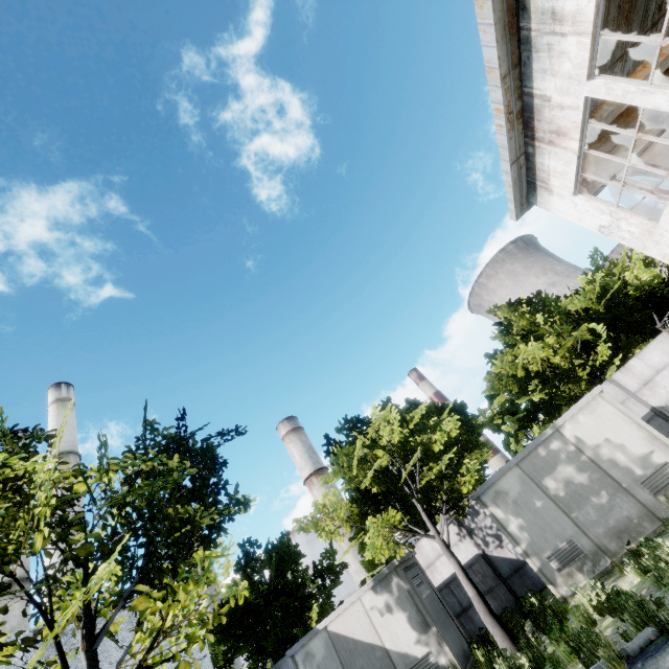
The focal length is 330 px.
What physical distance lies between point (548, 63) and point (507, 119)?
5.91ft

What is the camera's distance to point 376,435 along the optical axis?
39.5 ft

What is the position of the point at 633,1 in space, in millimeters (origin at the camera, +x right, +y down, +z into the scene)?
(9065, -10078, 10125)

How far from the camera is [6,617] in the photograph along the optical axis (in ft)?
77.0

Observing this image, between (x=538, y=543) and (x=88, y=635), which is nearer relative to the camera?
(x=88, y=635)

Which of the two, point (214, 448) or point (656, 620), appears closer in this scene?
point (656, 620)

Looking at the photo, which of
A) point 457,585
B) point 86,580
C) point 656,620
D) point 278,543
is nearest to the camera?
point 656,620

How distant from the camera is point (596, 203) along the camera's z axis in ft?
36.5

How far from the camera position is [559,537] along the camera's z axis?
32.7 feet

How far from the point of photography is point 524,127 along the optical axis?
10891 mm

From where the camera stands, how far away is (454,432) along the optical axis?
11.5m

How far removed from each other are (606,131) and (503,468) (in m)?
13.4

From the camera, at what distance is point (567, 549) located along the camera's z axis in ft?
32.1

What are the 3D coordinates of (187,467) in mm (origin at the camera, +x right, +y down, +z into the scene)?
(-3845, 3489, 8758)

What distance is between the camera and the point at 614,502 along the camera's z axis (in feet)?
31.8

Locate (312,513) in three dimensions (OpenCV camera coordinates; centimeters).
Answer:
(-74, 587, 1095)

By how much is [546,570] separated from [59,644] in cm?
1186

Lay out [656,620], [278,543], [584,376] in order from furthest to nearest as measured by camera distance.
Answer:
1. [278,543]
2. [584,376]
3. [656,620]

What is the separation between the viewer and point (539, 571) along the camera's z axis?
32.5 ft

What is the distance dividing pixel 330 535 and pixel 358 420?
3.86 meters

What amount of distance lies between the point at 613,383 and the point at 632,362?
117cm

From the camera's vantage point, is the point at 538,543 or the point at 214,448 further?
the point at 538,543

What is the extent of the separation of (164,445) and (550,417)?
17.2 metres
